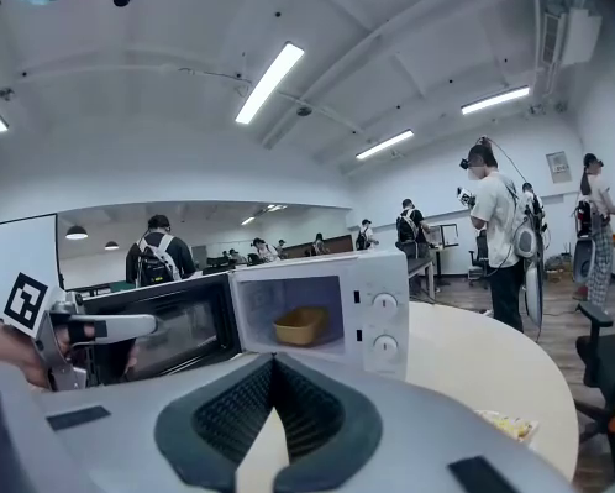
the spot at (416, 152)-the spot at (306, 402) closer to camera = The spot at (306, 402).
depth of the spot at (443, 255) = 3.68 metres.
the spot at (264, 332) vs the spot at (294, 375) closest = The spot at (294, 375).
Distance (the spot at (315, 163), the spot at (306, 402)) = 4.77 metres.
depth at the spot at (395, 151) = 3.97 metres.
